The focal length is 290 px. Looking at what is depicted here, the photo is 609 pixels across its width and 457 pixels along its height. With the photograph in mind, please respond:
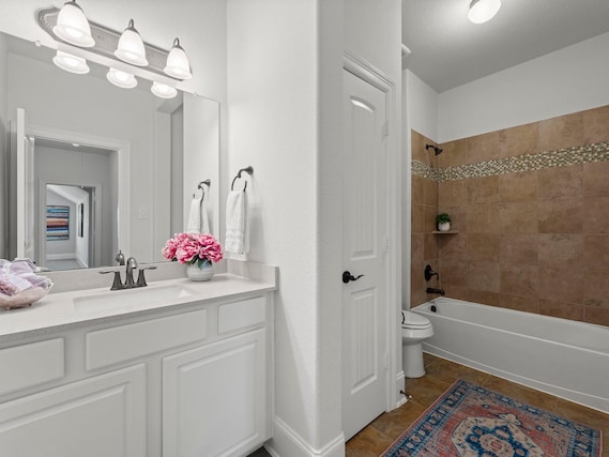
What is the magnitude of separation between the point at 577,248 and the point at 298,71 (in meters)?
2.79

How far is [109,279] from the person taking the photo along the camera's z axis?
154 cm

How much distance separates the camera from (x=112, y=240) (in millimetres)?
1572

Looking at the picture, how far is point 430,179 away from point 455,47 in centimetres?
126

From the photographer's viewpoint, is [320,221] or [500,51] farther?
[500,51]

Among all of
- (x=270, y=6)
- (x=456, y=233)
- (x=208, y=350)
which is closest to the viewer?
(x=208, y=350)

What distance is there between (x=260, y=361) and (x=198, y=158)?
49.8 inches

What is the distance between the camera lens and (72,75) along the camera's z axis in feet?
4.70

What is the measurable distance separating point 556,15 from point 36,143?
3.43m

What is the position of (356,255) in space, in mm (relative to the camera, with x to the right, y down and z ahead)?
(303, 153, 1651)

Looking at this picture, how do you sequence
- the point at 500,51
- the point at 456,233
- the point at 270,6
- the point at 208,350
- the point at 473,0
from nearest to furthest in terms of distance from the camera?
the point at 208,350
the point at 270,6
the point at 473,0
the point at 500,51
the point at 456,233

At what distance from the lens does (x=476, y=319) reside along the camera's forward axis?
297 cm

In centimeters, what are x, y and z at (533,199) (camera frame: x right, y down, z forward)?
(219, -28, 270)

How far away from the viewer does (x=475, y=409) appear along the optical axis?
1.83 m

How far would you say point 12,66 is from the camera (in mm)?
1300

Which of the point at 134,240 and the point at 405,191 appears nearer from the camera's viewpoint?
the point at 134,240

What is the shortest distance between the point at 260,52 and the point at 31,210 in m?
1.37

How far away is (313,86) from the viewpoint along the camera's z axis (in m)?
1.31

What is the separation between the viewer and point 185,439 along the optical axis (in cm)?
122

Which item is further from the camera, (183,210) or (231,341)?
(183,210)

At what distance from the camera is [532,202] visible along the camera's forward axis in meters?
2.71

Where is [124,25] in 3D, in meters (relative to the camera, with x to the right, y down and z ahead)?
(-0.95, -1.08, 1.55)

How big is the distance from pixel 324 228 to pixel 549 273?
2533 millimetres
